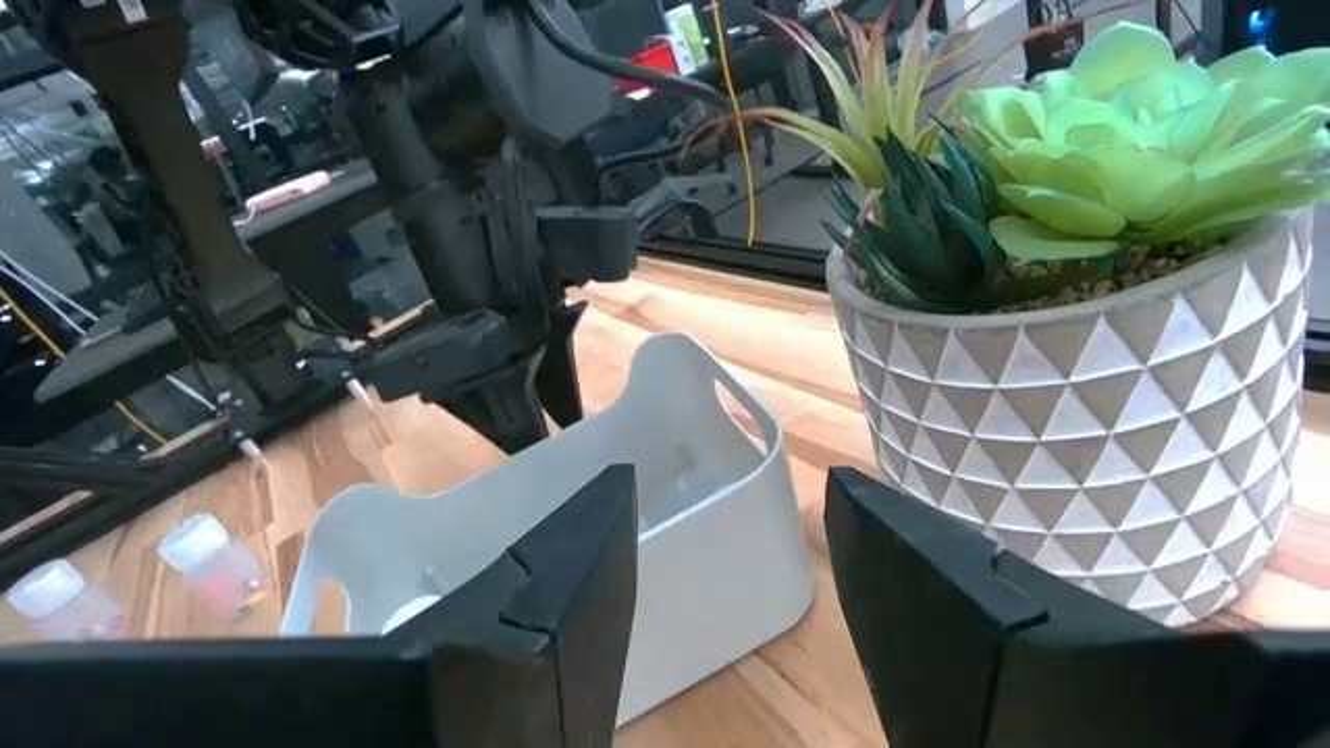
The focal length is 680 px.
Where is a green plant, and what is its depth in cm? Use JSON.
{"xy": [911, 235], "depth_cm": 18.2}
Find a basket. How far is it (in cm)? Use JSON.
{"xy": [400, 547], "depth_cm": 33.5}
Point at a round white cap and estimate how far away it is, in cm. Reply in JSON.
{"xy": [192, 543], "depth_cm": 40.0}
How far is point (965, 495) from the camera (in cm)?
21.0
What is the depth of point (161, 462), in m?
0.640
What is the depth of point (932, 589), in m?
0.071
